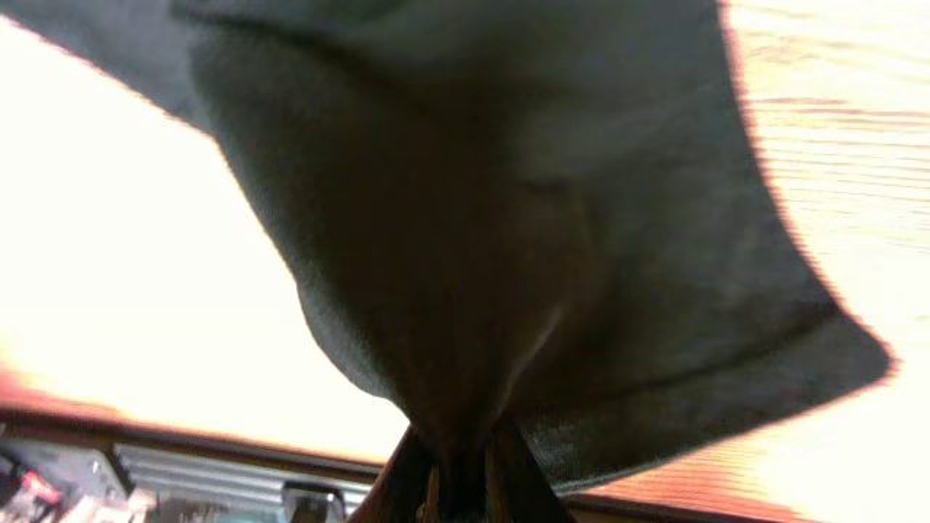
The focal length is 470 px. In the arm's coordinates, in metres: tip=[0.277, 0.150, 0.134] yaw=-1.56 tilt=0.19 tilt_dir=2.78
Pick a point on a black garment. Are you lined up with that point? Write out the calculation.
Black garment: pixel (491, 161)
Going straight down, the gripper lands at: (482, 180)
Gap right in the image ≈ 0.003 m
Gap up in the image ≈ 0.006 m
Image right, in the arm's axes = (cos(yaw), sin(yaw)) = (cos(-1.56), sin(-1.56)) = (0.011, -1.000)
Image up, in the arm's axes = (-sin(yaw), cos(yaw)) = (1.000, 0.011)
Move = gap right * image right + gap up * image up = 0.003 * (0.011, -1.000) + 0.006 * (1.000, 0.011) = (0.006, -0.003) m
New position = tip + move = (0.277, 0.150) + (0.006, -0.003) = (0.283, 0.147) m
Length of the move = sqrt(0.006^2 + (-0.003)^2) = 0.007 m
Lined up (within 0.02 m)? 0.007 < 0.02, so yes
